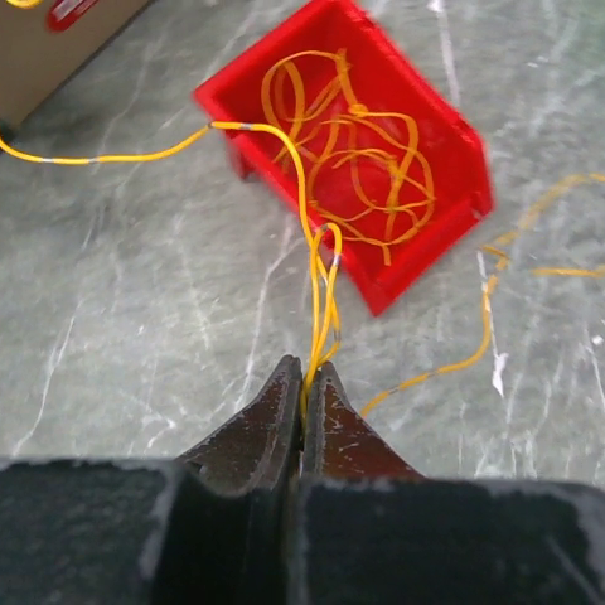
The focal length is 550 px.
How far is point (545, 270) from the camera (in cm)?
42.4
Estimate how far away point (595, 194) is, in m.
0.434
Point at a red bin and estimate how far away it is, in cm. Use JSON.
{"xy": [426, 259], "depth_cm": 37.9}
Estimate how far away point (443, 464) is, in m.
0.404
